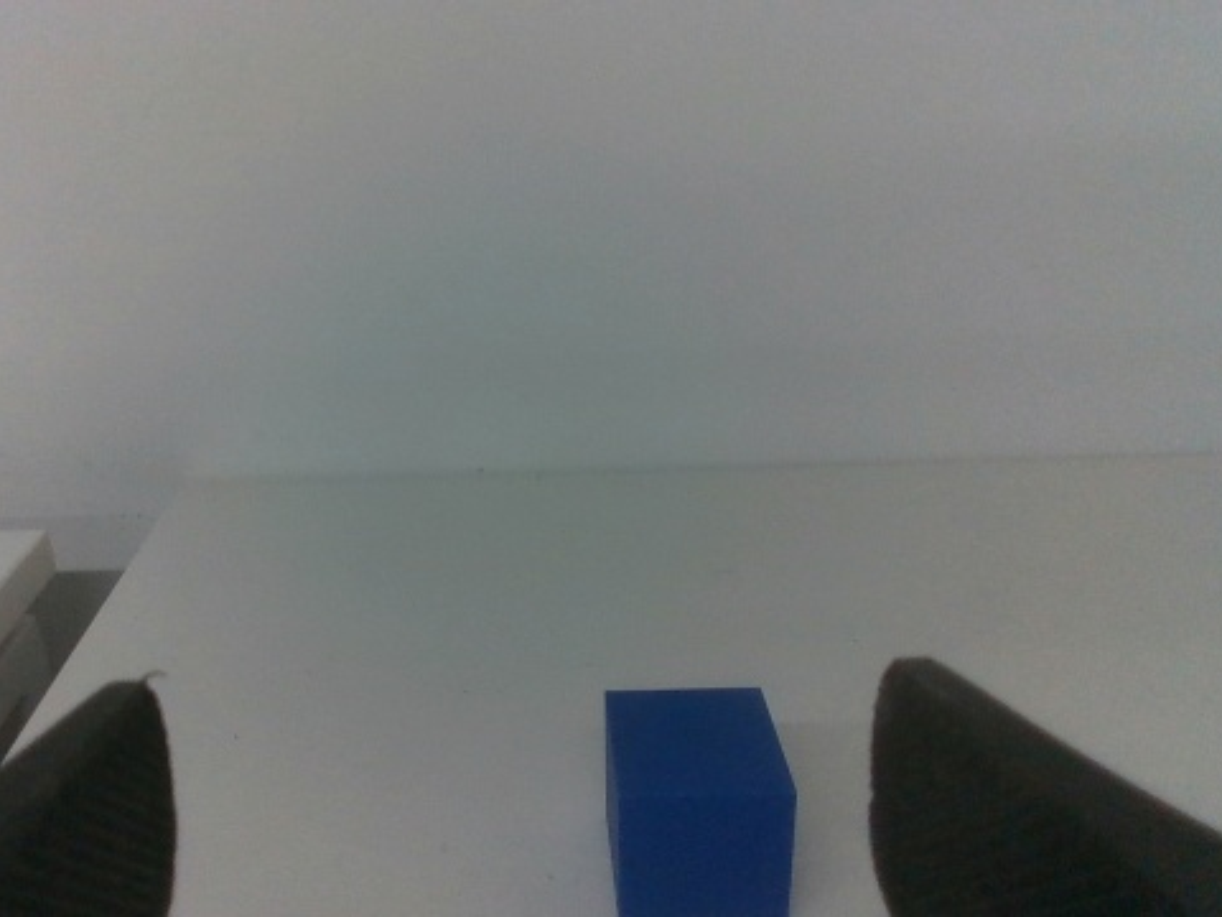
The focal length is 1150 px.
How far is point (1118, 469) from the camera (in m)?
0.611
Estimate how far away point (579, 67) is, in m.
0.558
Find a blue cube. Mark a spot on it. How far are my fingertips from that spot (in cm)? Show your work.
Where the fingertips would meet: at (521, 759), depth ≈ 11.9 cm
Blue cube: at (698, 796), depth ≈ 31.6 cm
Forward = object depth − fingertip depth = 31.6 − 11.9 = 19.7 cm
Right of the fingertips ≈ 5.5 cm
Down from the fingertips ≈ 6.1 cm
Total distance = √(forward² + right² + down²) = √(19.7² + 5.5² + 6.1²) = 21.3 cm
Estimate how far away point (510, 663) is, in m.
0.477
